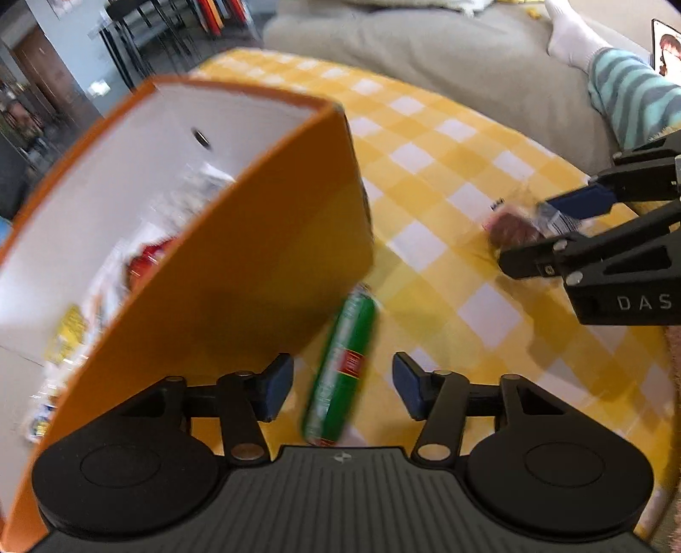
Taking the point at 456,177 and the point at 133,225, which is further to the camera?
the point at 133,225

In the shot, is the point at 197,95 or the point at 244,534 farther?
the point at 197,95

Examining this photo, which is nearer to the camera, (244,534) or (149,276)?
(244,534)

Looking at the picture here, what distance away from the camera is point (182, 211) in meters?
0.217

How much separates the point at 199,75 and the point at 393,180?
18.81 inches

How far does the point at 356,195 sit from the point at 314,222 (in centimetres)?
2.7

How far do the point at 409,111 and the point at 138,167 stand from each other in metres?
0.255

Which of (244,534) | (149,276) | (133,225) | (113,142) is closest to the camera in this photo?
(244,534)

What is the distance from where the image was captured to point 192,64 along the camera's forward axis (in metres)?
1.712

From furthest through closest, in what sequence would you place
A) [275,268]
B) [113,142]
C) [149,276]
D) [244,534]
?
[113,142] → [275,268] → [149,276] → [244,534]

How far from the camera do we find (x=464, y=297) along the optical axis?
0.583ft

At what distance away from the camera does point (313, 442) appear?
0.470ft

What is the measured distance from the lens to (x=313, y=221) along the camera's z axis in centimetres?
12.8

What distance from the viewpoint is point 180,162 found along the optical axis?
0.846 ft

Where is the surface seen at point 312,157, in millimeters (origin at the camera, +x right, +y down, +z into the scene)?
(-11, -46, 109)

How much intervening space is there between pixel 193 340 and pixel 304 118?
98 mm

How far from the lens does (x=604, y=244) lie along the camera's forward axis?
8.4 centimetres

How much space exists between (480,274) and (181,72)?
96.62 inches

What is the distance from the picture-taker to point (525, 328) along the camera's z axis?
0.531ft

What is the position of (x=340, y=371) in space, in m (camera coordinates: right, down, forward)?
(-0.001, 0.042, 0.152)

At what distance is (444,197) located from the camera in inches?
8.35

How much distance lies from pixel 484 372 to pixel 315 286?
0.102 metres

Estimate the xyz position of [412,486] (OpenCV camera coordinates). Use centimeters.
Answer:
(1.3, 3.8, 5.1)
